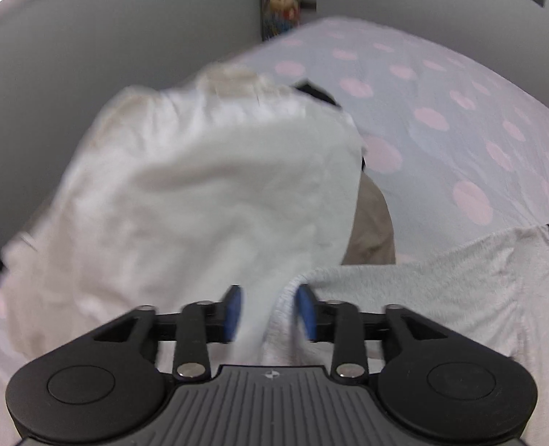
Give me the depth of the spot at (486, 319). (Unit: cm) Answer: That's 19.0 cm.
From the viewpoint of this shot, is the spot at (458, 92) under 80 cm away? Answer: Yes
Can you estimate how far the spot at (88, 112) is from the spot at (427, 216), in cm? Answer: Around 124.9 cm, point to point.
